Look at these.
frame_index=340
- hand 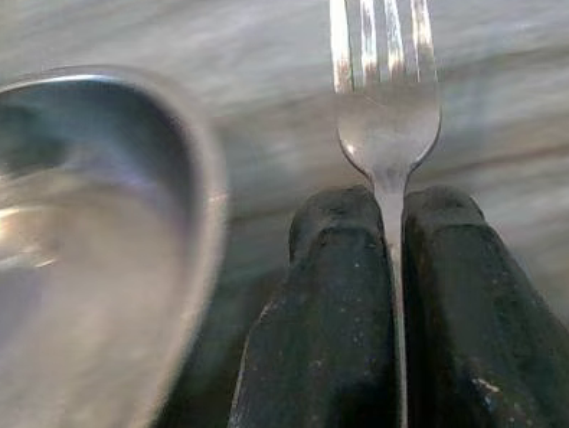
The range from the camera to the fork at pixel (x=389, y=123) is 129 millimetres.
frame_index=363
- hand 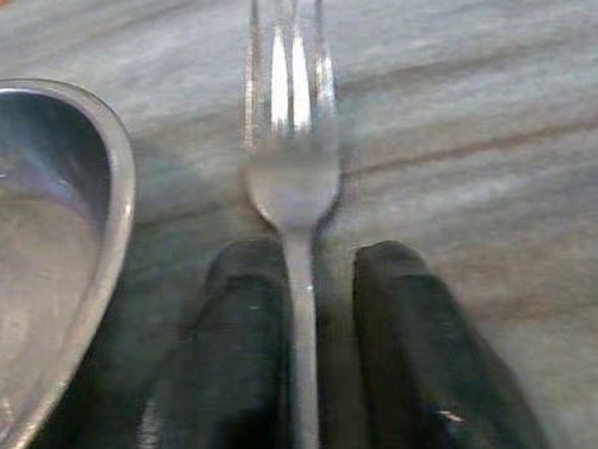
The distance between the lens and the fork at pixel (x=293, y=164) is 128 millimetres.
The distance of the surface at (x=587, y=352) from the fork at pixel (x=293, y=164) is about 75 millimetres.
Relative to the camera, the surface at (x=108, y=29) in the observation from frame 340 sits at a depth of 233 millimetres.
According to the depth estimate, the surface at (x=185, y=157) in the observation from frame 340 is 127 millimetres from the camera.
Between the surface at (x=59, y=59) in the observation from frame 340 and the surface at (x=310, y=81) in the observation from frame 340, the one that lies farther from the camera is the surface at (x=59, y=59) in the observation from frame 340.
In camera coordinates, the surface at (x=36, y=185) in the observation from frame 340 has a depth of 166 millimetres.
